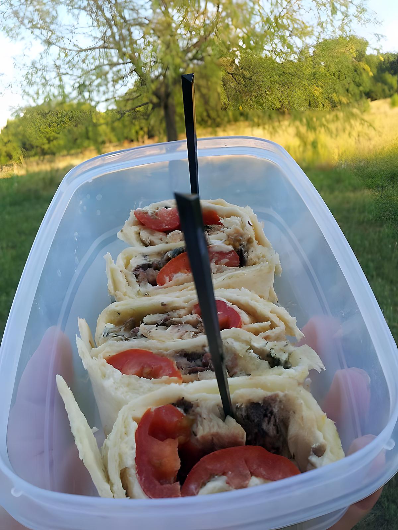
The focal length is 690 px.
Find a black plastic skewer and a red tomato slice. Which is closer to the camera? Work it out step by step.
Black plastic skewer: pixel (205, 287), depth ≈ 19.7 cm
Red tomato slice: pixel (238, 467), depth ≈ 23.7 cm
Compare the depths: 19.7 < 23.7
Closer: black plastic skewer
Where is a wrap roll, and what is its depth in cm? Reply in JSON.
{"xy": [209, 432], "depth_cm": 24.7}
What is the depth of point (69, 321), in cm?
34.4
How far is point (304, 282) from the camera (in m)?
0.355
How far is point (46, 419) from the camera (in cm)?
28.3
